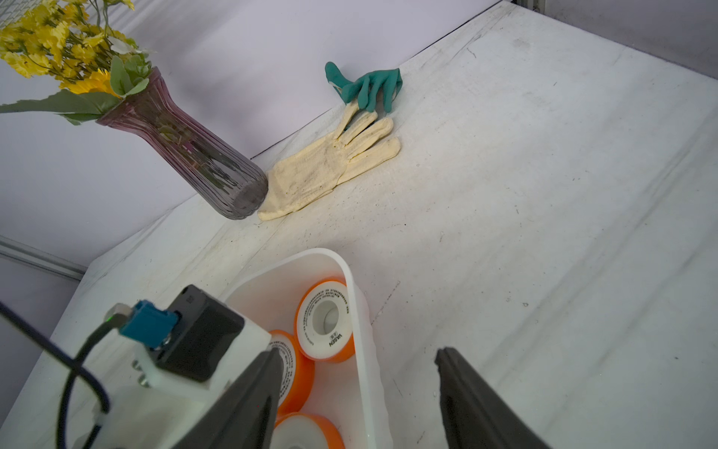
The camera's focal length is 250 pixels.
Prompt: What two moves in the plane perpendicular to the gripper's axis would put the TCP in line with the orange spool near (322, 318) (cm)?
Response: It's 3.4 cm to the left and 11.1 cm down.

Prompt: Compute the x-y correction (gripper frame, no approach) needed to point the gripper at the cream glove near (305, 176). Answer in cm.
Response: To center the cream glove near (305, 176) on the tool axis, the gripper moves 8.6 cm to the left and 4.2 cm down.

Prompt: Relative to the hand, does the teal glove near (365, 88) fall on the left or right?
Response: Right for the teal glove near (365, 88).

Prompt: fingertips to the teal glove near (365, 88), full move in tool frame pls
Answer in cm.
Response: The fingertips will meet the teal glove near (365, 88) after a gripper-frame move of 1.3 cm to the right, 8.3 cm up and 36.6 cm forward.

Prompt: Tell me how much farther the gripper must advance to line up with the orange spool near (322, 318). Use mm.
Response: I'd say 124 mm.

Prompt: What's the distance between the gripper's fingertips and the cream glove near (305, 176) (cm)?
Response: approx 36.0 cm

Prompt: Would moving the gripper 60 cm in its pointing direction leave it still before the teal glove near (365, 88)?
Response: nope

